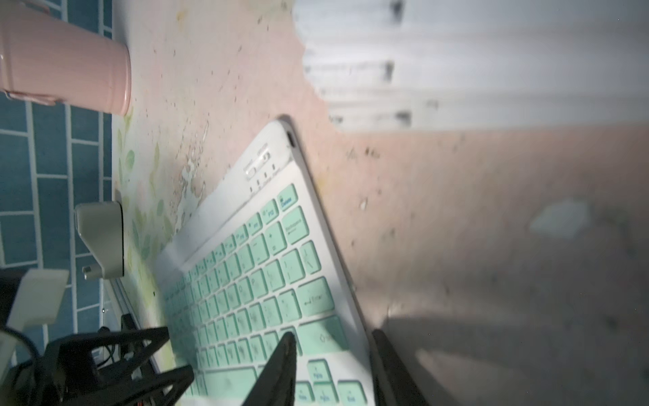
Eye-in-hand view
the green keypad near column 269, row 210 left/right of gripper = left
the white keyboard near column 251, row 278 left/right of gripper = left
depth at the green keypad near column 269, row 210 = 13cm
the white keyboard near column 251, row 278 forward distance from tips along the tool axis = 5cm
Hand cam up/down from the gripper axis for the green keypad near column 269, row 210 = up
